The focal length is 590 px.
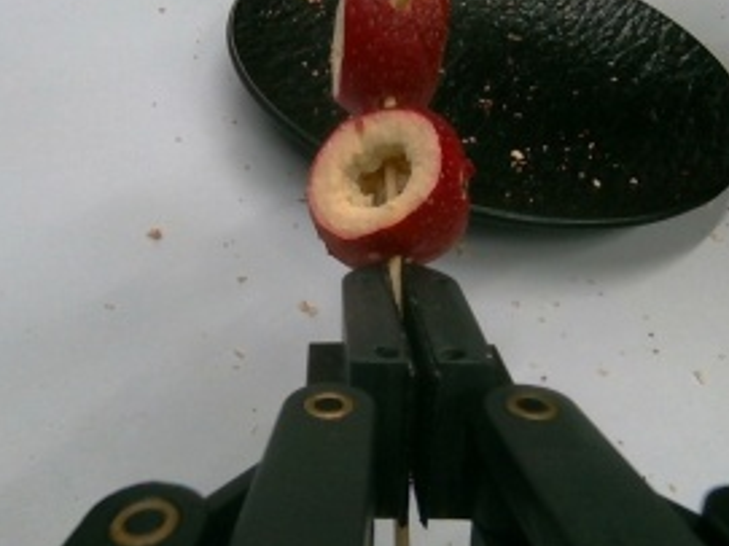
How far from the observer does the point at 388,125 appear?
9.9 cm

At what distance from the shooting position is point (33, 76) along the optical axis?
0.22m

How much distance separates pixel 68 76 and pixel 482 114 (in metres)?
0.17

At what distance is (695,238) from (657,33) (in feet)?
0.38

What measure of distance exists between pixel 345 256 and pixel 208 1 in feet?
0.75

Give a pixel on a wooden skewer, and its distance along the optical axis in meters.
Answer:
[394, 278], 0.100 meters

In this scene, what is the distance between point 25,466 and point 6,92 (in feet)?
0.50

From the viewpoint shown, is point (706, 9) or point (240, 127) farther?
point (706, 9)

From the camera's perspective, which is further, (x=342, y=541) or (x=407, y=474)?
(x=407, y=474)

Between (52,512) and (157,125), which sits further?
(157,125)

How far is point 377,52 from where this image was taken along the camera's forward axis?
101 mm

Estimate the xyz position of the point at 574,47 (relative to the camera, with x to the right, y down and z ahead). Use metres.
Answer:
(0.097, -0.105, 0.277)

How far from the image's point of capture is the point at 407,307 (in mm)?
94

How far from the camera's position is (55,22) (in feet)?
0.81

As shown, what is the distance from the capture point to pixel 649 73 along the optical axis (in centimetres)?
26.2

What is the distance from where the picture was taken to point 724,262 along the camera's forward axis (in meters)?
0.21

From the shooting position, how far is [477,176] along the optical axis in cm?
19.9

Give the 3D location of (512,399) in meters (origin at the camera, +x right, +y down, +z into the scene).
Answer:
(0.018, 0.016, 0.073)
